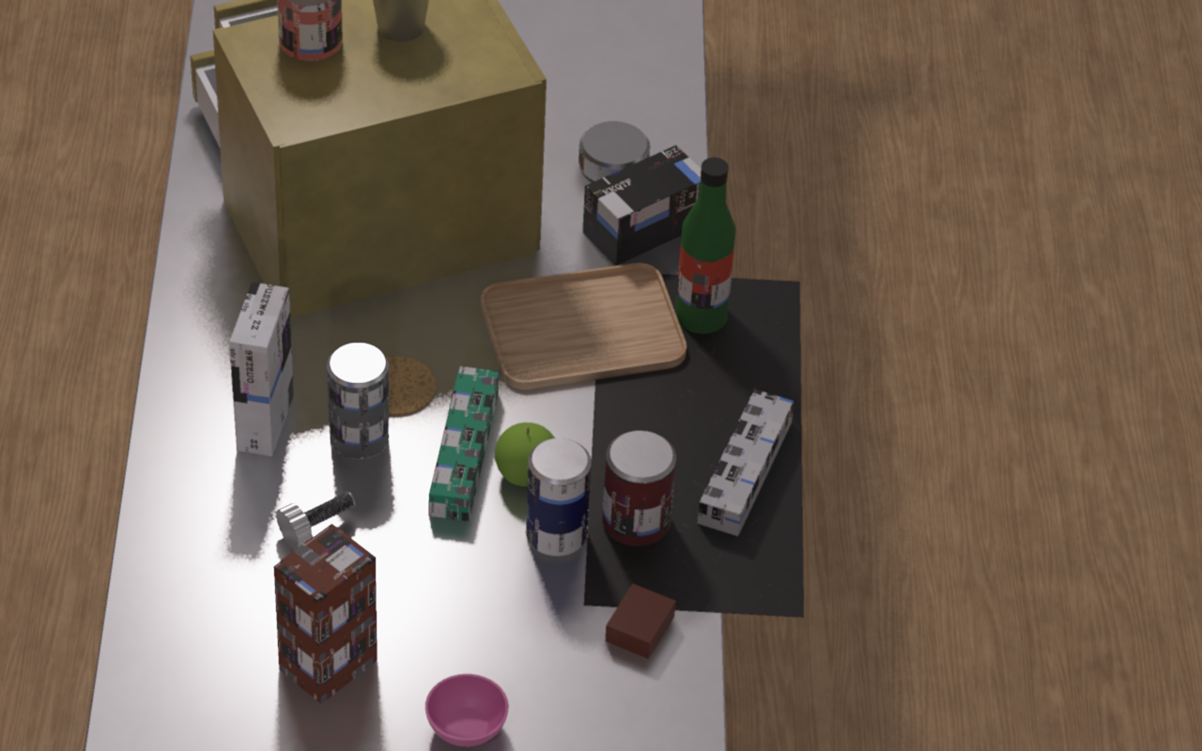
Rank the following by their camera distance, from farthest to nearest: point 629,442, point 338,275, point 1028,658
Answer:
point 1028,658 > point 338,275 > point 629,442

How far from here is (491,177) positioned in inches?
139.58

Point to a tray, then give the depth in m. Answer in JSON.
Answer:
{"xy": [582, 326], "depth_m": 3.578}

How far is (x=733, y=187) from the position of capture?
15.660ft

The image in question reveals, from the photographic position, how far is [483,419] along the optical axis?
134.89 inches

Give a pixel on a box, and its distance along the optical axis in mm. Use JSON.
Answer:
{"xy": [640, 205], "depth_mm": 3615}

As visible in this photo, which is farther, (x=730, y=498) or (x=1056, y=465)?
(x=1056, y=465)

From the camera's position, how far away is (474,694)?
3.193 m

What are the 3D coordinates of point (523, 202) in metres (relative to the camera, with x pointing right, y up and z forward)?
(-0.089, 0.199, 3.594)

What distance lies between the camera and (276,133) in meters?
3.396

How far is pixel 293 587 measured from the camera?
309.5 cm

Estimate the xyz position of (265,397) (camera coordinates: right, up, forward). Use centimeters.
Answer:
(-35.9, -2.4, 335.7)

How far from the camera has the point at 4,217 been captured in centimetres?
466.2

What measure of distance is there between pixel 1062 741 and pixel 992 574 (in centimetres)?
28.9

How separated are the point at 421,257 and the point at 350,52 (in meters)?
0.255

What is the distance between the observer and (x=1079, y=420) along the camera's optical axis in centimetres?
446.5

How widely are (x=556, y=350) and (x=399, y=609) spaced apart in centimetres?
41.4

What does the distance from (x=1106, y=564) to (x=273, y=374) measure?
55.63 inches

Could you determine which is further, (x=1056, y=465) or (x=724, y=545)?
(x=1056, y=465)
